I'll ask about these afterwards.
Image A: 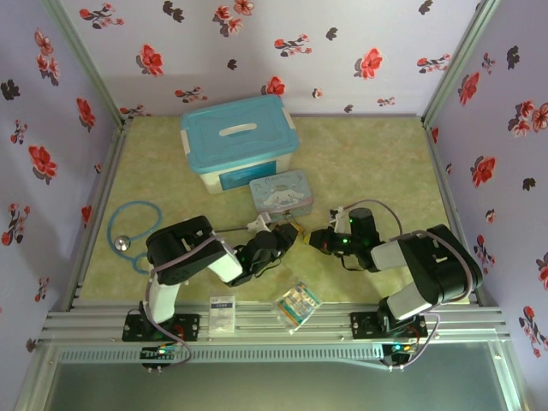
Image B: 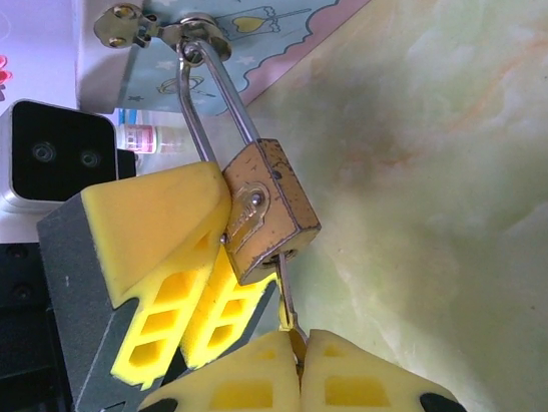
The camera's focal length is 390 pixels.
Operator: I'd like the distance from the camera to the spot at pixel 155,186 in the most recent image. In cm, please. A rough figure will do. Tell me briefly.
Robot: 10 centimeters, roughly.
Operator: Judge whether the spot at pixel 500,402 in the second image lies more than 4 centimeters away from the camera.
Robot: Yep.
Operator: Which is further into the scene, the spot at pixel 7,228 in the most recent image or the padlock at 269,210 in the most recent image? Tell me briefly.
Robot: That's the spot at pixel 7,228 in the most recent image.
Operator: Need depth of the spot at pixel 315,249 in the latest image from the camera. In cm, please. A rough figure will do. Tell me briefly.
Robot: Maybe 14 centimeters.
